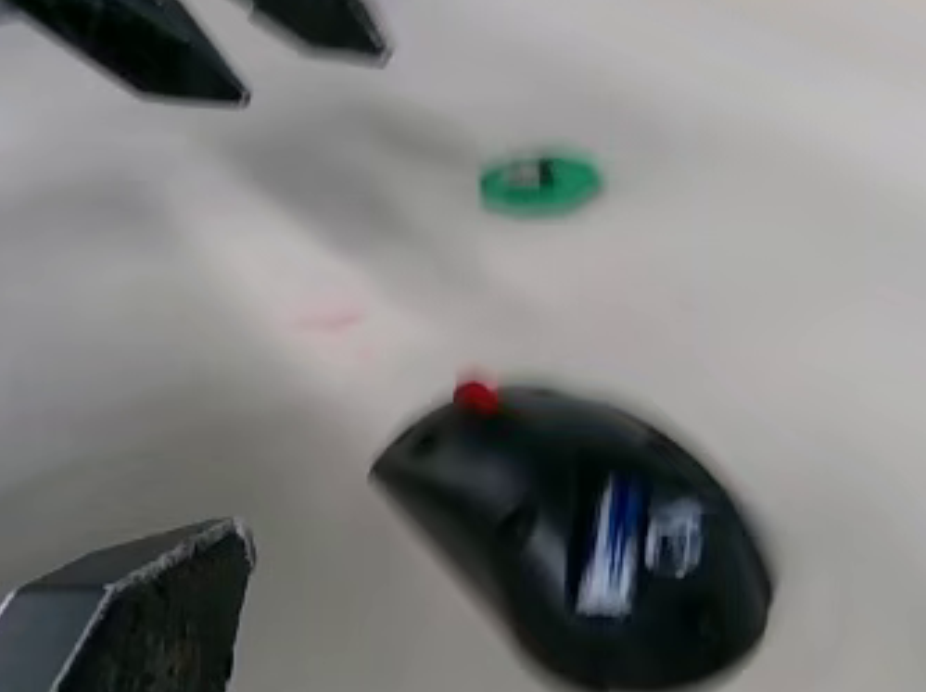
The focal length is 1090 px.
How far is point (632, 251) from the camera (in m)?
0.377
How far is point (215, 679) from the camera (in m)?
0.091
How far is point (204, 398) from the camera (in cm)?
33.0
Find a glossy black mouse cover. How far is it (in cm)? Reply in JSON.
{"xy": [615, 559], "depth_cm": 22.7}
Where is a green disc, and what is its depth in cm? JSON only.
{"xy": [535, 184], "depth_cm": 41.7}
